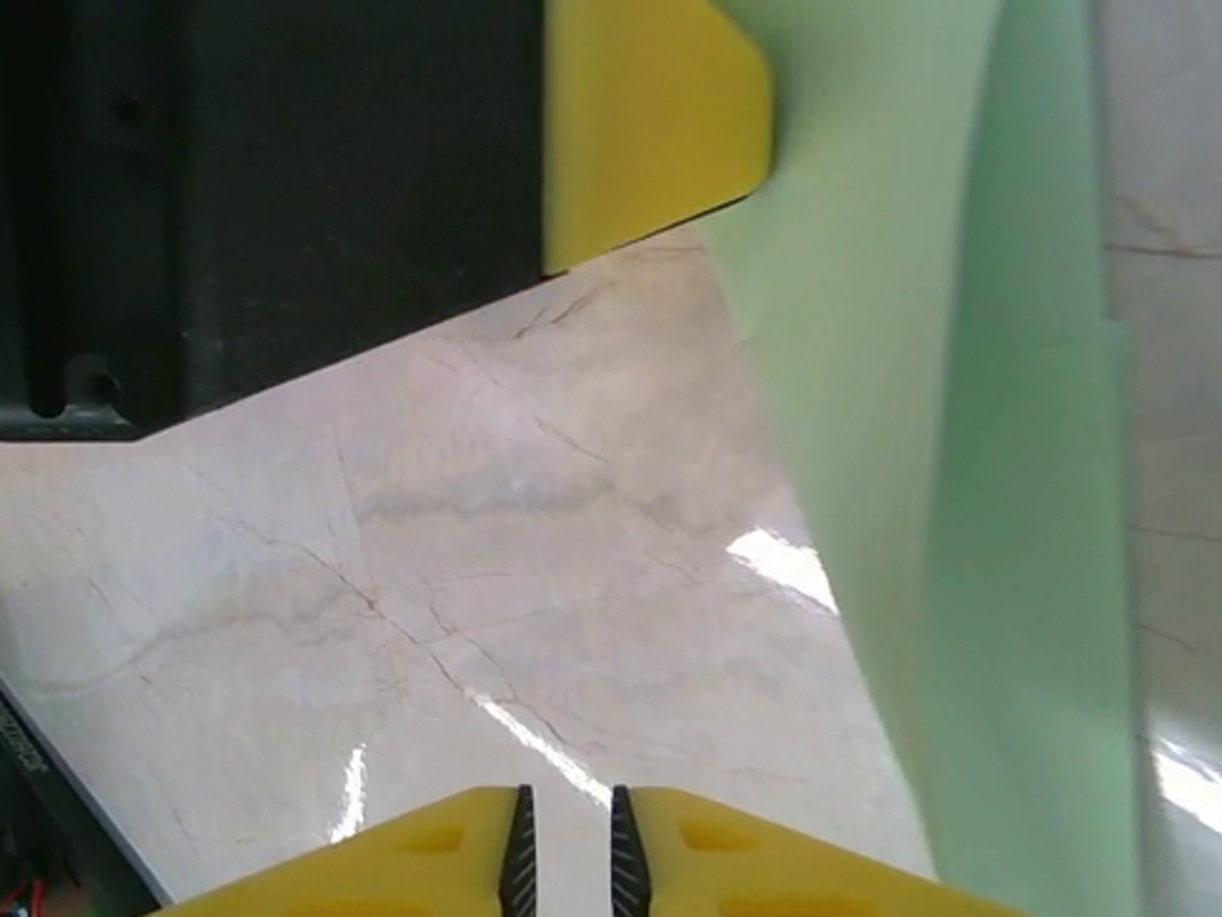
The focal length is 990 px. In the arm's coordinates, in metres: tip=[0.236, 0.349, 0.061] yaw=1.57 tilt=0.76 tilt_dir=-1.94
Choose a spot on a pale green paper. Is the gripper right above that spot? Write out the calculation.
Pale green paper: pixel (910, 274)
Going straight down, the gripper lands at: (823, 668)
Offset right in the image ~ 0.010 m
Offset up in the image ~ 0.051 m
Image right, in the arm's axes = (cos(yaw), sin(yaw)) = (cos(1.57), sin(1.57)) = (0.001, 1.000)
Image up, in the arm's axes = (-sin(yaw), cos(yaw)) = (-1.000, 0.001)
Move = offset right * image right + offset up * image up = 0.010 * (0.001, 1.000) + 0.051 * (-1.000, 0.001) = (-0.051, 0.010) m
Target = tip + move = (0.236, 0.349) + (-0.051, 0.010) = (0.185, 0.359) m
Distance to move = sqrt((-0.051)**2 + 0.010**2) = 0.052 m
Lined up (within 0.02 m)? 0.052 >= 0.02, so no
